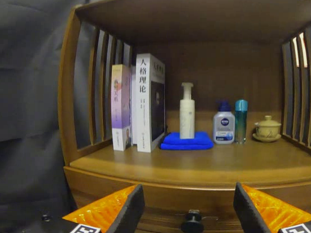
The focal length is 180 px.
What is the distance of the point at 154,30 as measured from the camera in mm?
475

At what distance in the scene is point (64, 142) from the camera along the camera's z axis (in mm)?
348

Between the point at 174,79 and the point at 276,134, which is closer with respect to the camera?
the point at 276,134

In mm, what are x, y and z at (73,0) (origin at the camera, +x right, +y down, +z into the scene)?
(-614, -874, 915)

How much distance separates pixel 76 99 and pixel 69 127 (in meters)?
0.605

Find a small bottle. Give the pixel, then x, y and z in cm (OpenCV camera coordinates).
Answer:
(224, 125), at (18.7, 2.9, 48.0)

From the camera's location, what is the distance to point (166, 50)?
61.2 centimetres

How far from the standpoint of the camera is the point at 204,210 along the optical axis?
0.264m

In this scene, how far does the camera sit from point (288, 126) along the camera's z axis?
0.477 metres

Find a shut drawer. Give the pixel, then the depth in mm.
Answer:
(166, 211), 285 mm

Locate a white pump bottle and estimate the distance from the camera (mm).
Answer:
(186, 112), 512 mm

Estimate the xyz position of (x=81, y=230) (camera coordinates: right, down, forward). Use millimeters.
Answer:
(-43, 66, 72)

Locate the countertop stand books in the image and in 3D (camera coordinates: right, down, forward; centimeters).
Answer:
(142, 104), at (-3.1, -3.3, 43.5)

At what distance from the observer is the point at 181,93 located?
2.003ft

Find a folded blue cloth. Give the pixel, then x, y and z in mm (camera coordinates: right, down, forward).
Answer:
(194, 143), at (98, 79, 455)

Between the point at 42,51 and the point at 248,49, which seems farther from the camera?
the point at 42,51

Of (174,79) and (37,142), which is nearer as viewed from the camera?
(174,79)

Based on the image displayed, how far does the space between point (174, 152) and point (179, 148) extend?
21 mm

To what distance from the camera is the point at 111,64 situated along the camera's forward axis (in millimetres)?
511

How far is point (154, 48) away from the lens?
62.2cm

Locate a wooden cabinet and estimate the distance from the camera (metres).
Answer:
(203,169), 0.326 metres

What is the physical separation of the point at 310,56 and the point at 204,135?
0.394 metres

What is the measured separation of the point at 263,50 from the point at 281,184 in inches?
19.89
